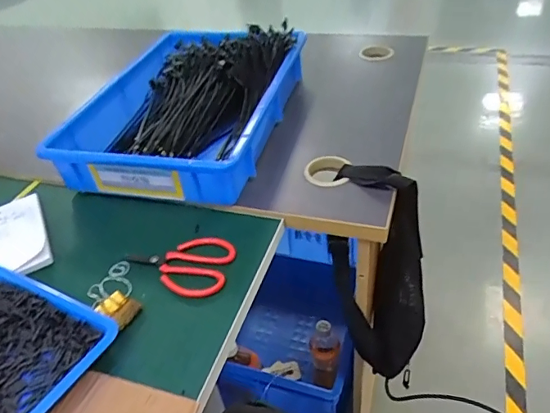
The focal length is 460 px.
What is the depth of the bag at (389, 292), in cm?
70.8
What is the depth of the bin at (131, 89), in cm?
73.2
